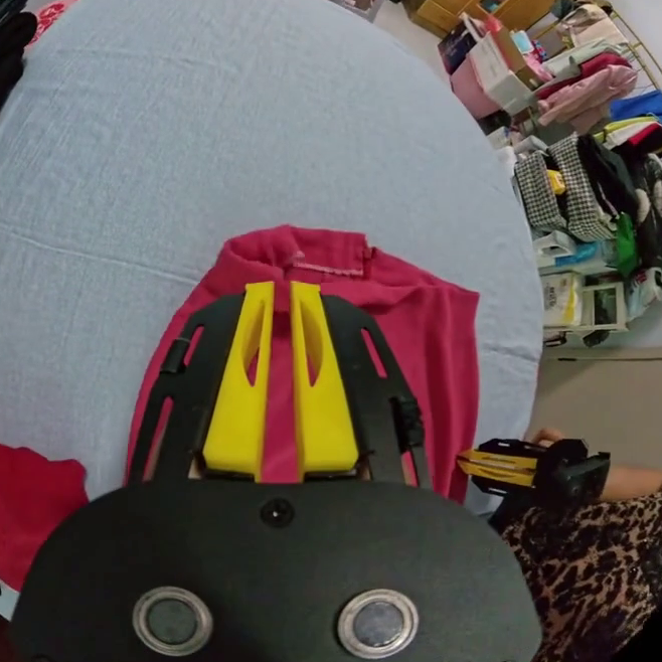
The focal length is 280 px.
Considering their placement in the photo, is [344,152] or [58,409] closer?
[58,409]

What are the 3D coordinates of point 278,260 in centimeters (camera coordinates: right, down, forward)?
(-5.4, -7.3, 28.3)

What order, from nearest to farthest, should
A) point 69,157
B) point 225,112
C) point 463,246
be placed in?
point 69,157
point 225,112
point 463,246

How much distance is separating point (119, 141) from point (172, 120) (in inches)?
2.72

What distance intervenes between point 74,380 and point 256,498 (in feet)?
0.94

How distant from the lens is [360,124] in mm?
341

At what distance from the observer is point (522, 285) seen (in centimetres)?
51.0

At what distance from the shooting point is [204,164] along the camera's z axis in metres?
0.26

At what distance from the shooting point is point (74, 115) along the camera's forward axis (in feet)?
0.58

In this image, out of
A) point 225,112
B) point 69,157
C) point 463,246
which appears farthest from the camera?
point 463,246

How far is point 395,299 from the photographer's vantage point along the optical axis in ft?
1.13

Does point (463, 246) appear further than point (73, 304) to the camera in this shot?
Yes

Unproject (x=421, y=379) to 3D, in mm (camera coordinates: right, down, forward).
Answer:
(122, 66, 377)

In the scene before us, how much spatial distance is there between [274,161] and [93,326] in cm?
27.4

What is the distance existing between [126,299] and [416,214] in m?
0.38

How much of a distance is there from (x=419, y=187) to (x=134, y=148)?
38.9cm

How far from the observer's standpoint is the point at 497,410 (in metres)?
0.48

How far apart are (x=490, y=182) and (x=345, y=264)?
15.52 inches

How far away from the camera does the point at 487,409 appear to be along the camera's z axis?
466 mm

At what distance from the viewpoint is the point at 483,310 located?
448 millimetres

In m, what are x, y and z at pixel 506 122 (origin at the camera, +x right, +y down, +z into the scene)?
(1.561, -1.618, 1.728)

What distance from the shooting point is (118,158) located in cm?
21.2

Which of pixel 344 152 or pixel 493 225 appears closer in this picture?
pixel 344 152
